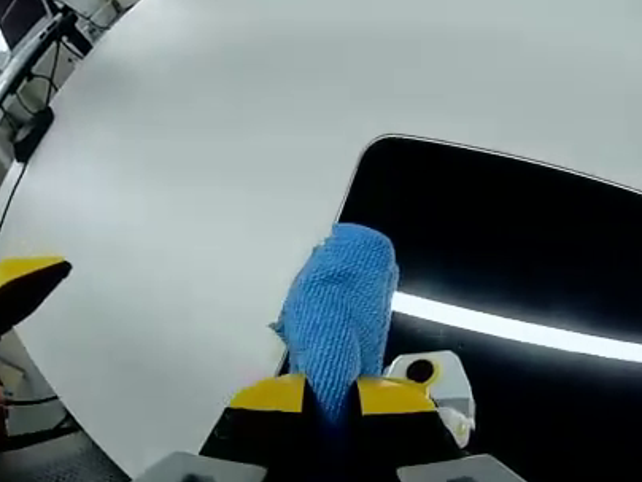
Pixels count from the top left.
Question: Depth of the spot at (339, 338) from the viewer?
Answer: About 10 centimeters.

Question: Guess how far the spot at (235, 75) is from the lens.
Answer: About 24 centimeters.

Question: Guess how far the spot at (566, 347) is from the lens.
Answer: About 11 centimeters.

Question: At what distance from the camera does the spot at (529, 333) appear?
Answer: About 12 centimeters.

